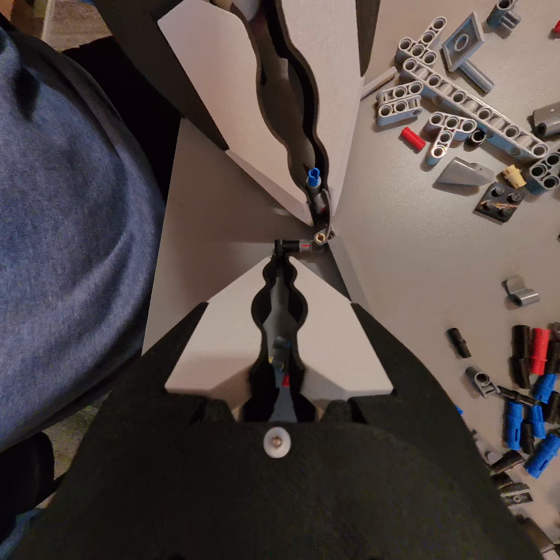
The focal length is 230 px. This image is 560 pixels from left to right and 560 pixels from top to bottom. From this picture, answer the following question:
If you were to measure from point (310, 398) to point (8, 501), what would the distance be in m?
0.312

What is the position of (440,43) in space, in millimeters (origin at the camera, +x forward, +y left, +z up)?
(134, -91, 134)

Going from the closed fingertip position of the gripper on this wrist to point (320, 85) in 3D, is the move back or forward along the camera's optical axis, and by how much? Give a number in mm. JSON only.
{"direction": "back", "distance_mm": 60}

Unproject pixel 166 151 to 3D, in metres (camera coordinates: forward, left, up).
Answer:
(0.255, 0.123, 0.140)

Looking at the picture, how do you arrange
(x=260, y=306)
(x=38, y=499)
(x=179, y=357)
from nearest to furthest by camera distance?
(x=179, y=357) → (x=260, y=306) → (x=38, y=499)

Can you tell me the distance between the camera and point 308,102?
0.102 m

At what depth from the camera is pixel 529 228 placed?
12.4cm

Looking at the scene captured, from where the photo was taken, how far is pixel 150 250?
210mm

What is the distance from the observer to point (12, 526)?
20.6cm

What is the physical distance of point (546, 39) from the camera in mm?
122

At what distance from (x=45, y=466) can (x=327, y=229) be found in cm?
32.6

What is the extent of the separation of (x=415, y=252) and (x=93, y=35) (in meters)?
1.822

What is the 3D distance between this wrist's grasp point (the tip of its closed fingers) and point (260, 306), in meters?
0.060

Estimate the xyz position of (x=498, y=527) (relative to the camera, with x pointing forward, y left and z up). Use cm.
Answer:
(4.2, -3.9, -4.4)

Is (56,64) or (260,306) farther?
(56,64)

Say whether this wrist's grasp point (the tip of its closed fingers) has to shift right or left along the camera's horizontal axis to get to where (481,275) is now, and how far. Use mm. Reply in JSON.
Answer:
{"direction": "right", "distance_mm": 111}

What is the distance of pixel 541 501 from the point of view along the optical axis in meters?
0.124

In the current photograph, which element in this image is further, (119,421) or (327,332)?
(327,332)

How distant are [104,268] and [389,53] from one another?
0.246 metres

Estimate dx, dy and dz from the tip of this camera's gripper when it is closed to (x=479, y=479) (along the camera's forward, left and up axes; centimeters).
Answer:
(-10.5, -4.0, -5.5)

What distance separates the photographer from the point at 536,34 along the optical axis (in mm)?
123

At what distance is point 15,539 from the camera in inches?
8.32

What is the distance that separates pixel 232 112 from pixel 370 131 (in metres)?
0.093

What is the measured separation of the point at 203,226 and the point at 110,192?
3.99 inches

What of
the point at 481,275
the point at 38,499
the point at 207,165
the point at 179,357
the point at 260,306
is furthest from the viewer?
the point at 38,499

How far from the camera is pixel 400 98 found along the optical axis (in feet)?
0.431

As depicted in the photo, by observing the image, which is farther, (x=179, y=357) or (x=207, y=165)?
(x=207, y=165)
